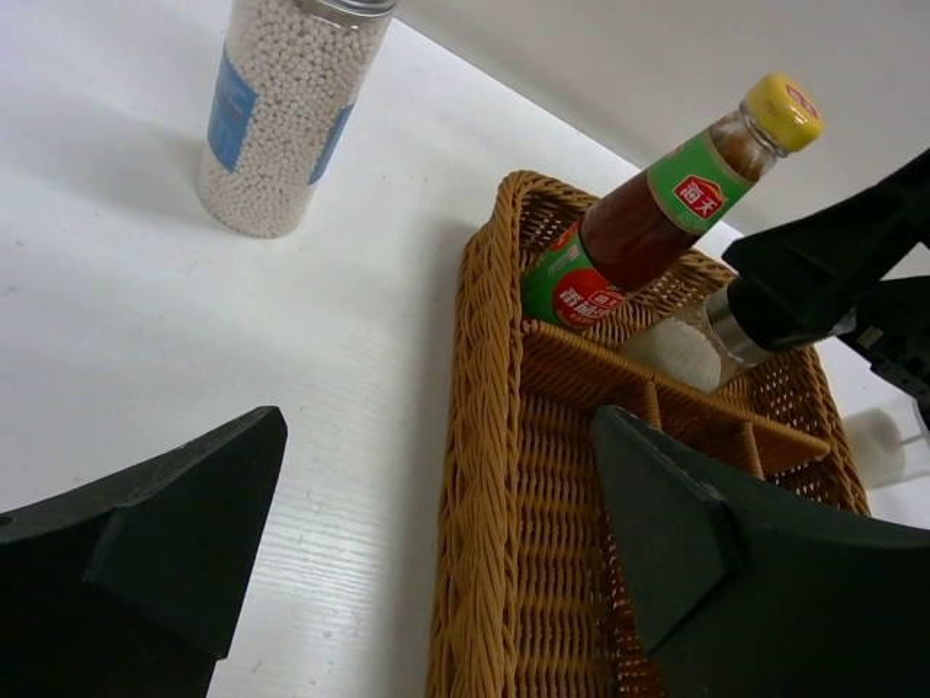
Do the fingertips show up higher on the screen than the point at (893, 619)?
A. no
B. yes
B.
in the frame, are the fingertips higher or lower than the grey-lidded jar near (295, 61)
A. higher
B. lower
B.
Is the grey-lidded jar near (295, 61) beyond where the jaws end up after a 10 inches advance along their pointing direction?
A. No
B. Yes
A.
